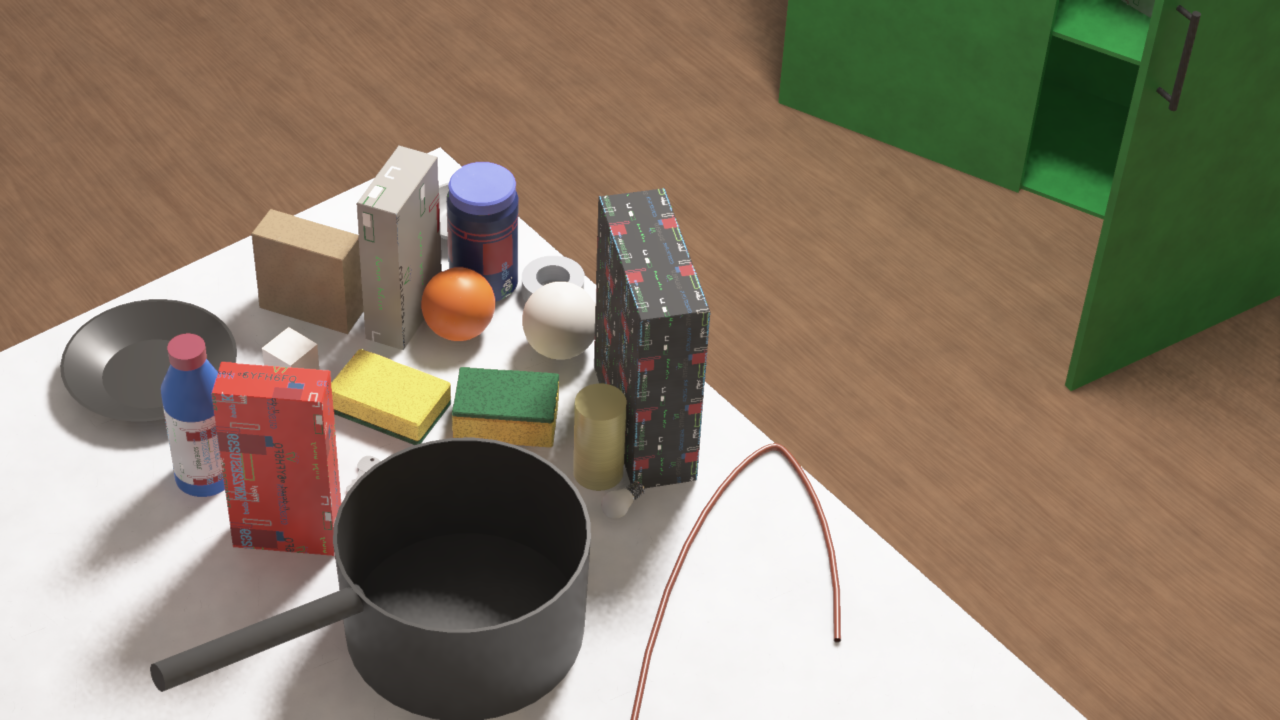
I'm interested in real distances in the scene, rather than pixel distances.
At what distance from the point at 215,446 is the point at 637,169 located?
1763mm

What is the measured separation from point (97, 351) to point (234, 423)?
30.8 centimetres

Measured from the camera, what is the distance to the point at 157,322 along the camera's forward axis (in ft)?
6.823

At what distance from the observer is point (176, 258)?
3.418 m

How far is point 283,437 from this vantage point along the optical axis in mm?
1808

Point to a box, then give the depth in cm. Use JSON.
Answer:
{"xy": [651, 334], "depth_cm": 184.1}

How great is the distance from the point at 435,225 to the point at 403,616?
390mm

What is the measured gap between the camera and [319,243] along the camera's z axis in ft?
6.703

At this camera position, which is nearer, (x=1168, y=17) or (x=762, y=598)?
(x=762, y=598)

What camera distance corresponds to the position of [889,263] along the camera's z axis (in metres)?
3.464

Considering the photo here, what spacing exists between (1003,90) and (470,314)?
5.361ft

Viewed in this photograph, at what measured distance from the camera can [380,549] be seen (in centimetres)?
188.7

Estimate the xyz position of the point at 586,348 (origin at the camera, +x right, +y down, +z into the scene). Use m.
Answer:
(-0.048, -0.010, 2.060)

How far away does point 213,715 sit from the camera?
5.866ft

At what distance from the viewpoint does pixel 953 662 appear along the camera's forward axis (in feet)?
6.070

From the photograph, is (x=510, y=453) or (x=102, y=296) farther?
(x=102, y=296)

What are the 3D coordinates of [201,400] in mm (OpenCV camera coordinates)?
(-358, 33, 1872)

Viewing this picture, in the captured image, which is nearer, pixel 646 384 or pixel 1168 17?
pixel 646 384
